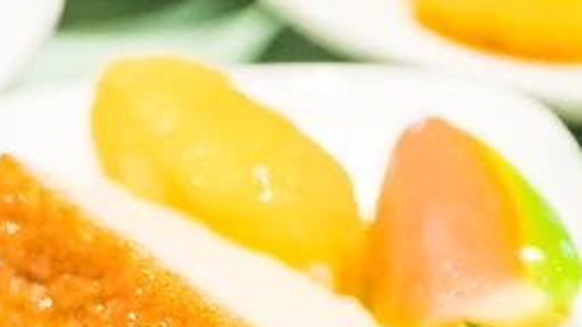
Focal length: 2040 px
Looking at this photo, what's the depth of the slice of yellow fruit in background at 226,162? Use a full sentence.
The slice of yellow fruit in background at 226,162 appears at a camera distance of 22.8cm.
